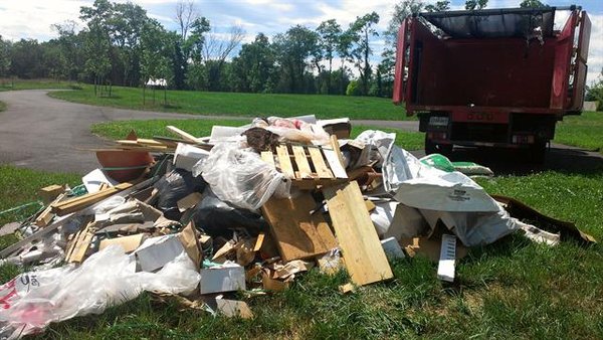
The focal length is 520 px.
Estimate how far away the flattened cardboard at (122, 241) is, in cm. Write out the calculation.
Endpoints: (98, 245), (145, 238)
Physical size ≈ 35.7 cm
Apparent size = √((145 − 98)² + (245 − 238)²) = 48 px
Distance = focal length × physical size ÷ apparent size = 520 × 35.7 ÷ 48 = 386.8 cm
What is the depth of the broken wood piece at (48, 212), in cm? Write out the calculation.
Endpoints: (65, 193), (38, 226)
Physical size ≈ 40.3 cm
Apparent size = √((65 − 38)² + (226 − 193)²) = 43 px
Distance = focal length × physical size ÷ apparent size = 520 × 40.3 ÷ 43 = 487.3 cm
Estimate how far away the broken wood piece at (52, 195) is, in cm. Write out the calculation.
Endpoints: (43, 202), (65, 186)
Physical size ≈ 29.8 cm
Apparent size = √((65 − 43)² + (202 − 186)²) = 27 px
Distance = focal length × physical size ÷ apparent size = 520 × 29.8 ÷ 27 = 573.9 cm
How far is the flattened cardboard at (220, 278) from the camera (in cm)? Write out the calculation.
Endpoints: (199, 281), (246, 277)
Physical size ≈ 30.5 cm
Apparent size = √((246 − 199)² + (281 − 277)²) = 47 px
Distance = focal length × physical size ÷ apparent size = 520 × 30.5 ÷ 47 = 337.4 cm
